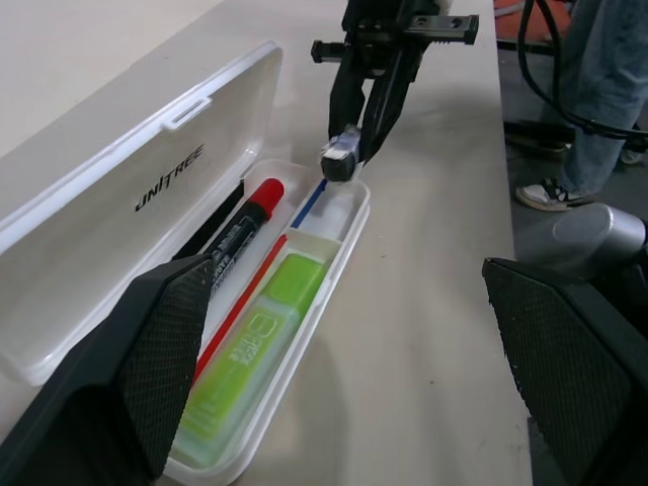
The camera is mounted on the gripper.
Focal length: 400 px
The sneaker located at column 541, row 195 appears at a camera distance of 51in.
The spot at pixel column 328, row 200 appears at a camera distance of 11in.
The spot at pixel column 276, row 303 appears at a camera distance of 8in.
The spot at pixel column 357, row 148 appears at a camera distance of 9in.
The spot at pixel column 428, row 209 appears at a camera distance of 11in.
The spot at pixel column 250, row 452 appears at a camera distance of 6in.
